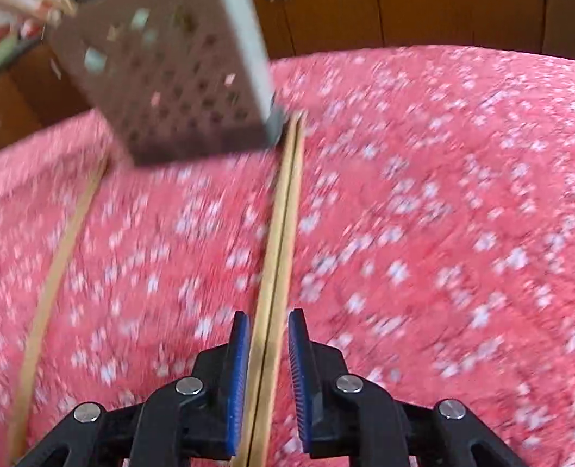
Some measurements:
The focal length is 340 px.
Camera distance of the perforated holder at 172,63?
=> Measured from the camera, the perforated holder at 172,63 is 175mm away.
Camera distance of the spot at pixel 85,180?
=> Measured from the camera, the spot at pixel 85,180 is 260mm away.
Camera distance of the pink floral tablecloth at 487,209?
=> Measured from the camera, the pink floral tablecloth at 487,209 is 159mm away.
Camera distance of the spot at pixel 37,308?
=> Measured from the camera, the spot at pixel 37,308 is 182mm away.
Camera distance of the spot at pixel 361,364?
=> Measured from the camera, the spot at pixel 361,364 is 128mm away.
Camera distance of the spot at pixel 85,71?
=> Measured from the camera, the spot at pixel 85,71 is 174mm away.
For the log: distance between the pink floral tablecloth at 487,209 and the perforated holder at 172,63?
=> The actual distance between the pink floral tablecloth at 487,209 and the perforated holder at 172,63 is close to 199mm.
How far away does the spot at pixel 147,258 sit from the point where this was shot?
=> In this image, the depth of the spot at pixel 147,258 is roughly 187mm.
